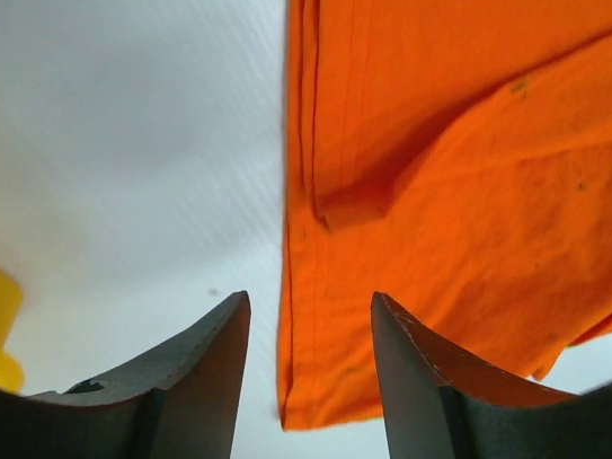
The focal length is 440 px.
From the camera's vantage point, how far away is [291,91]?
0.591 ft

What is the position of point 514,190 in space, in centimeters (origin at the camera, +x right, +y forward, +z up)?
(10.6, 22.3, 2.0)

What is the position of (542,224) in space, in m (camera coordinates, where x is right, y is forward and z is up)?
(0.128, 0.236, 0.002)

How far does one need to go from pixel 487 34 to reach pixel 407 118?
4.5 cm

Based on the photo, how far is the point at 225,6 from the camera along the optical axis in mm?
162

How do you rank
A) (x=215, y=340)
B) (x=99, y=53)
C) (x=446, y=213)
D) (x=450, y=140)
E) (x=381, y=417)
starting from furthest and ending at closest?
(x=381, y=417) > (x=446, y=213) > (x=450, y=140) > (x=99, y=53) > (x=215, y=340)

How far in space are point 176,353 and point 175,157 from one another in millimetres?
116

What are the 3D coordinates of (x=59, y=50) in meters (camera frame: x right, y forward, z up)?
(-0.088, 0.161, 0.064)

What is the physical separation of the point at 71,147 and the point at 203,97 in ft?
0.187

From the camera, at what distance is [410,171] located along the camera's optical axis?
201 millimetres

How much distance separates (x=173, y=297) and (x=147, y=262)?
2.5 centimetres

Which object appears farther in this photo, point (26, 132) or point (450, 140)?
point (450, 140)

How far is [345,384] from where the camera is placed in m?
0.284

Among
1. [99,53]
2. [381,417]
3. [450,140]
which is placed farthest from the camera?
[381,417]

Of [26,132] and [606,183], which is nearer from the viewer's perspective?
[26,132]

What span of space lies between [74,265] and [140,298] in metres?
0.035

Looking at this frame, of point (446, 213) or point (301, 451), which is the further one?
point (301, 451)

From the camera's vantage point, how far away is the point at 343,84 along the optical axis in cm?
18.2

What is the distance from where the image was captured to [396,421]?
0.104 m

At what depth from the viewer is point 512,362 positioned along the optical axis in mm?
262

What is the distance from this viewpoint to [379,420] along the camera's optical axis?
31.3 centimetres

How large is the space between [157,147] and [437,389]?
15.4 centimetres

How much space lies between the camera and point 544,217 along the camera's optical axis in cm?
23.4
